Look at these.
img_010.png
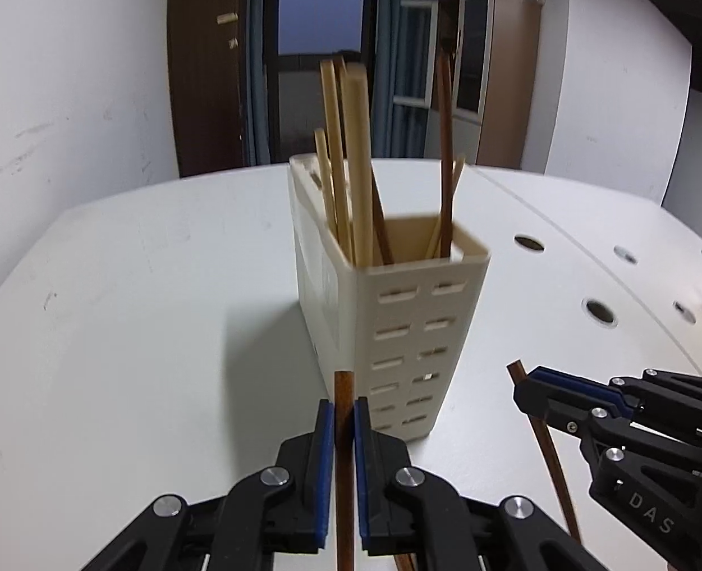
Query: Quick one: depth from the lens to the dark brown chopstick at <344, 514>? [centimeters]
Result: about 10.2 cm
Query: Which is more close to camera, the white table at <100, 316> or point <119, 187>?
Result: the white table at <100, 316>
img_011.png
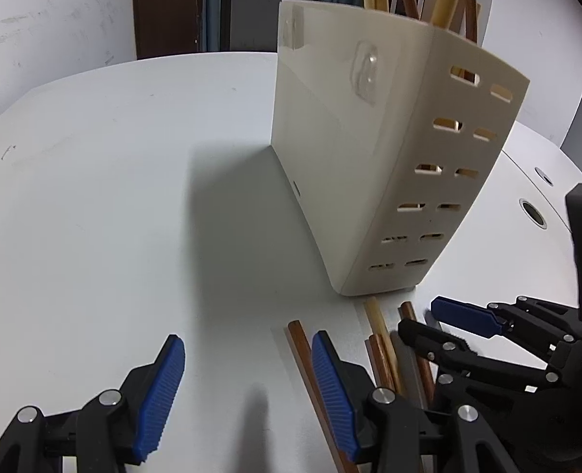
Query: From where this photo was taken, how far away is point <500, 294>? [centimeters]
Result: about 22.6 cm
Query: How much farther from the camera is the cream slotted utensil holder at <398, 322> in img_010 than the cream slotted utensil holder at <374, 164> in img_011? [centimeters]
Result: 3.6 cm
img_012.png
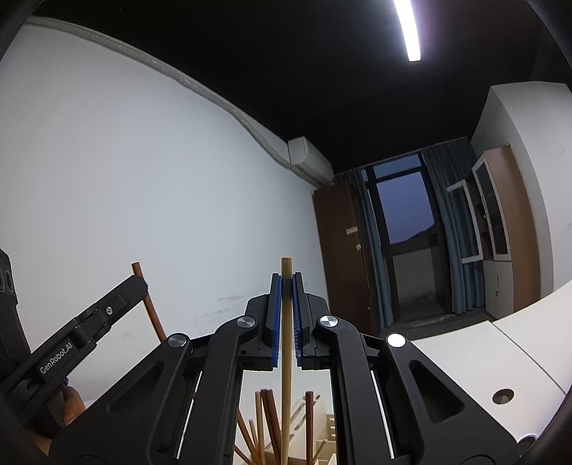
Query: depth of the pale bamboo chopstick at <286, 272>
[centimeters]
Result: about 11.7 cm
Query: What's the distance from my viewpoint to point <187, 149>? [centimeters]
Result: about 109.2 cm
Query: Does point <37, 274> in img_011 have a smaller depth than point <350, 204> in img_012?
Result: yes
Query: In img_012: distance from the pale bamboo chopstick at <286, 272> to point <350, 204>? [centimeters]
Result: about 222.8 cm
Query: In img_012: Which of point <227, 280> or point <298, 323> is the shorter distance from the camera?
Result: point <298, 323>
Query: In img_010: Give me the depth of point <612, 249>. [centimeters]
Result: about 58.2 cm
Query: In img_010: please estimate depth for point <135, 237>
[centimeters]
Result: about 52.7 cm
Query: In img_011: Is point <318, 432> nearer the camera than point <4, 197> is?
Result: yes
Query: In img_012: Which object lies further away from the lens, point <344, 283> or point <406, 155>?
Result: point <406, 155>
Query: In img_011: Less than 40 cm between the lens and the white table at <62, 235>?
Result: yes
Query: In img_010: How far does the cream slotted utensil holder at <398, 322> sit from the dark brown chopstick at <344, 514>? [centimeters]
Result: about 9.3 cm
